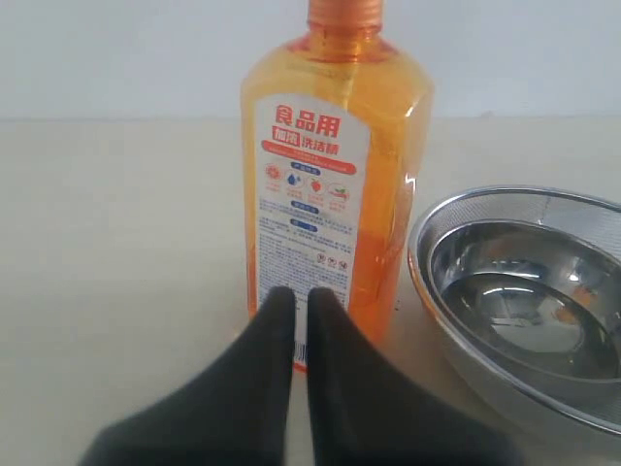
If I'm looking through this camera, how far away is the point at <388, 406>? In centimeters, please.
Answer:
~6.6 cm.
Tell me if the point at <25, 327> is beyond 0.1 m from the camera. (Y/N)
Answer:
Y.
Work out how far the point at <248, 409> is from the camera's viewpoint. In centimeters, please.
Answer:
~6.3 cm.
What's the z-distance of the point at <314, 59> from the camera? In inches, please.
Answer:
~8.1 in.
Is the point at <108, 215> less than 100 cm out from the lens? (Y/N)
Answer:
Y.
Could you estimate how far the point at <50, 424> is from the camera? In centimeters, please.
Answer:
~28.6 cm.
